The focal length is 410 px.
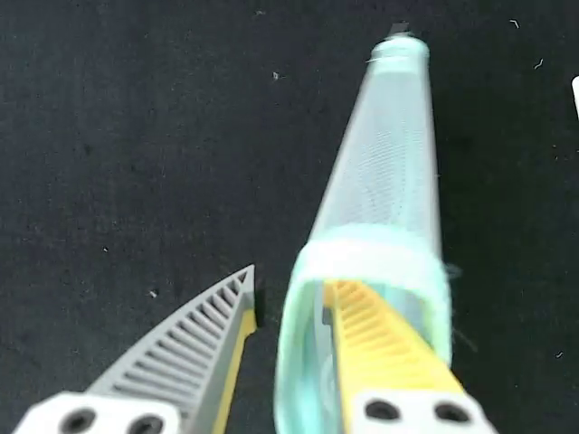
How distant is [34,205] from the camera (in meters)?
0.29

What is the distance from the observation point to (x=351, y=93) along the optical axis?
299 mm

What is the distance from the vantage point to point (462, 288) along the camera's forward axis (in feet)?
0.98

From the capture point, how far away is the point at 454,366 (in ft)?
0.98

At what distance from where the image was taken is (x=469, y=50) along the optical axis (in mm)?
302

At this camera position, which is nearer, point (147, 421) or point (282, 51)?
point (147, 421)

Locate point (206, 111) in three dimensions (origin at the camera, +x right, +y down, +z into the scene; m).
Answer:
(-0.053, -0.072, 0.297)

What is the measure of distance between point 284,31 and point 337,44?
0.131 ft

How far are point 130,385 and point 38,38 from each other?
0.30 m

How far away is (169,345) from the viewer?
3.70 inches

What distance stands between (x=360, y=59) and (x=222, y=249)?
0.559 ft

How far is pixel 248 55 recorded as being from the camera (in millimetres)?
299

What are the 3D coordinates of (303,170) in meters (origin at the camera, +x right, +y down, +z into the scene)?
(0.017, -0.029, 0.298)

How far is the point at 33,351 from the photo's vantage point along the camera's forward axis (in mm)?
292

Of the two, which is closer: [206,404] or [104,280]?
[206,404]

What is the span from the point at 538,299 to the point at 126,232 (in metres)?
0.30

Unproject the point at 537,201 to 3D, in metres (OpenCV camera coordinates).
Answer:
(0.189, -0.007, 0.303)

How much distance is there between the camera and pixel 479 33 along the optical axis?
302 mm

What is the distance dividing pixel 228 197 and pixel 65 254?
0.401ft

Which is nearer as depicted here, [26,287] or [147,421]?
[147,421]
